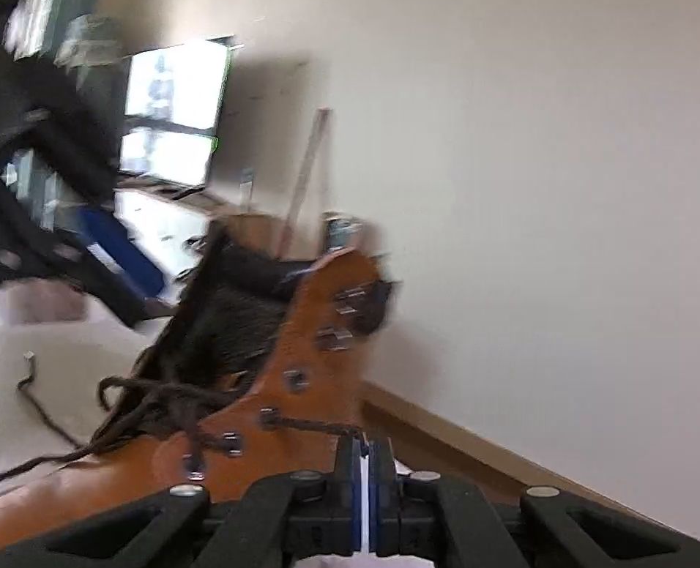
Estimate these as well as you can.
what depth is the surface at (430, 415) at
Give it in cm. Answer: 182.2 cm
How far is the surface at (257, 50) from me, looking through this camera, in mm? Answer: 2446 mm
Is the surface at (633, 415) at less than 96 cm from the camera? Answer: no
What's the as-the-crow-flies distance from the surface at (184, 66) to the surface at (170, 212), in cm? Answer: 87.2 cm
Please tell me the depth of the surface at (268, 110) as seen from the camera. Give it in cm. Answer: 239.0 cm
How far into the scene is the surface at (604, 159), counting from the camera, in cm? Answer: 137.0 cm
